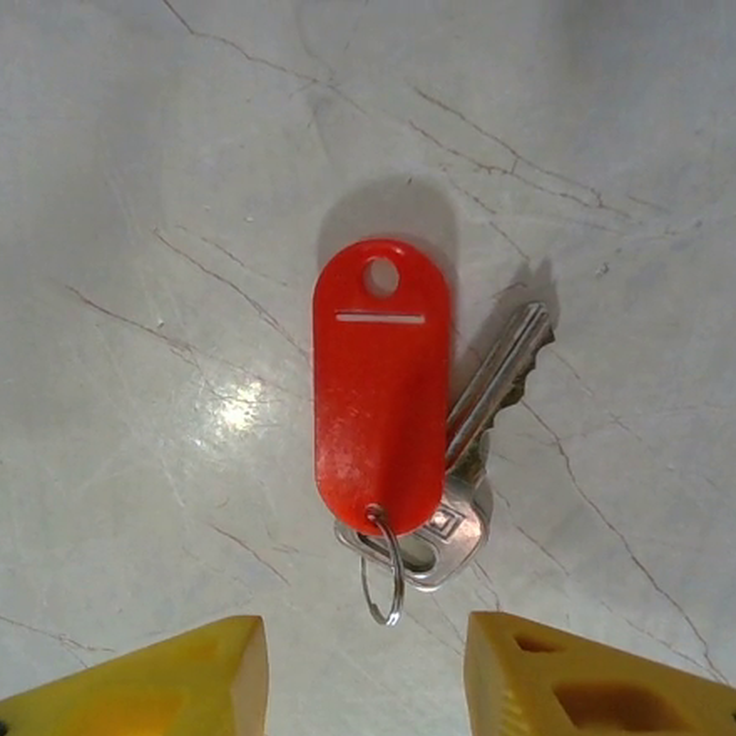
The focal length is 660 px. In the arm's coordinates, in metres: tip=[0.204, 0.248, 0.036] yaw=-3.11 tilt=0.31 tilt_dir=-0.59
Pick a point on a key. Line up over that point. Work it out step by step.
Key: pixel (437, 551)
Spot straight below the gripper: (398, 565)
Error right in the picture ≈ 0.006 m
Error up in the picture ≈ 0.003 m
Picture right, in the arm's axes = (cos(yaw), sin(yaw)) = (cos(-3.11), sin(-3.11)) = (-1.000, -0.032)
Picture up, in the arm's axes = (-sin(yaw), cos(yaw)) = (0.032, -1.000)
Move = error right × picture right + error up × picture up = 0.006 × (-1.000, -0.032) + 0.003 × (0.032, -1.000) = (-0.006, -0.003) m
Goal = tip + move = (0.204, 0.248) + (-0.006, -0.003) = (0.198, 0.245) m
Length of the move = √((-0.006)² + (-0.003)²) = 0.007 m
Lined up before the move (within 0.02 m)? 0.007 < 0.02, so yes
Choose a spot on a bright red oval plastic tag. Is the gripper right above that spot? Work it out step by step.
Bright red oval plastic tag: pixel (382, 347)
Spot straight below the gripper: (398, 565)
Error right in the picture ≈ -0.002 m
Error up in the picture ≈ 0.039 m
Picture right, in the arm's axes = (cos(yaw), sin(yaw)) = (cos(-3.11), sin(-3.11)) = (-1.000, -0.032)
Picture up, in the arm's axes = (-sin(yaw), cos(yaw)) = (0.032, -1.000)
Move = error right × picture right + error up × picture up = -0.002 × (-1.000, -0.032) + 0.039 × (0.032, -1.000) = (0.003, -0.039) m
Goal = tip + move = (0.204, 0.248) + (0.003, -0.039) = (0.207, 0.209) m
Length of the move = √(0.003² + (-0.039)²) = 0.039 m
Lined up (within 0.02 m)? 0.039 ≥ 0.02, so no
